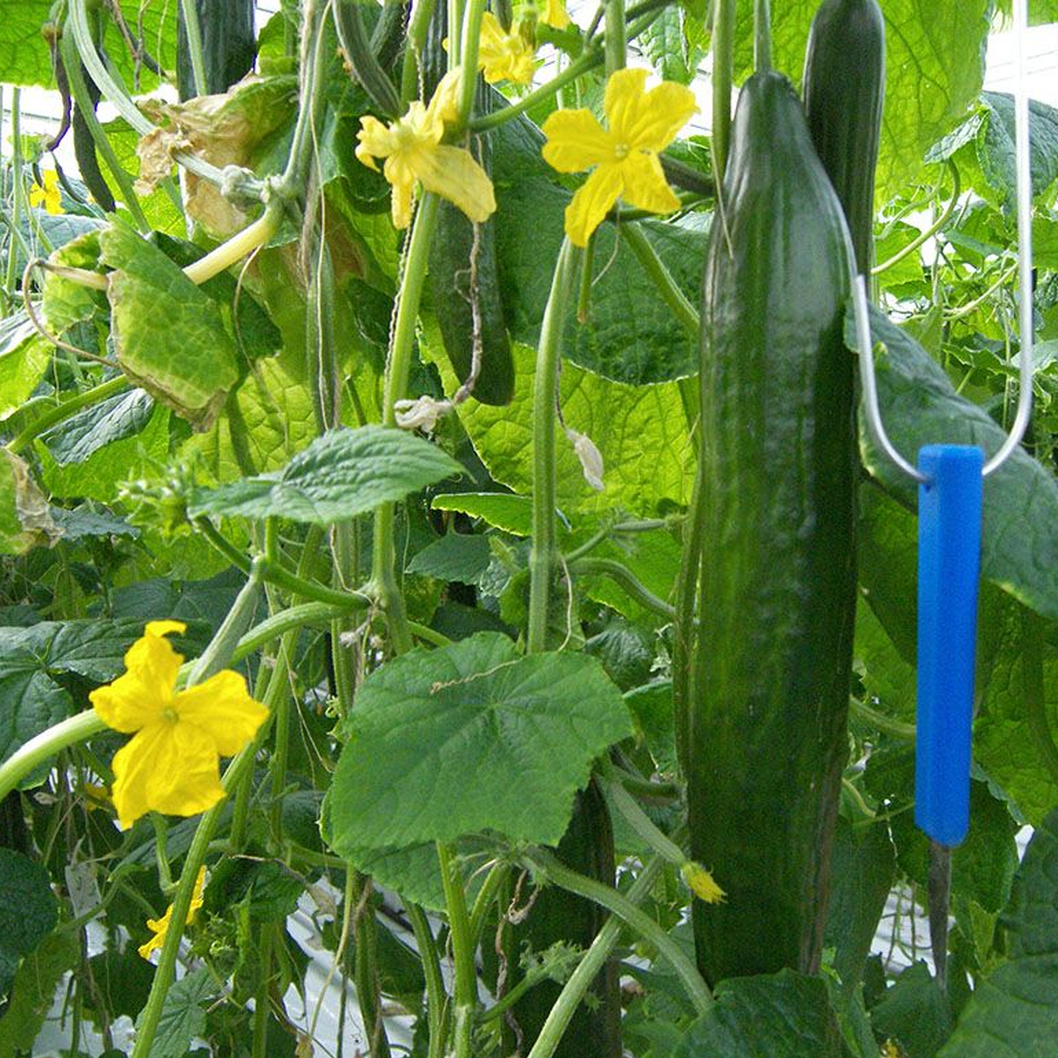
**Question:** How long is the hanging cucumber at pixel (772, 545) physically, in millimetres?
**Answer:** 311

**Question:** Measure the width of the hanging cucumber at pixel (772, 545) from the image. (Unit: millimetres)
**Answer:** 52

**Question:** what's the real distance the hanging cucumber at pixel (772, 545) to the yellow flower at pixel (172, 729)
(Unit: millimetres)
**Answer:** 212

**Question:** The yellow flower at pixel (172, 729): how wide, in millimetres?
**Answer:** 63

**Question:** distance from the green stem at pixel (548, 447) to the green leaf at pixel (1054, 533), in millimetres?
**Answer:** 198

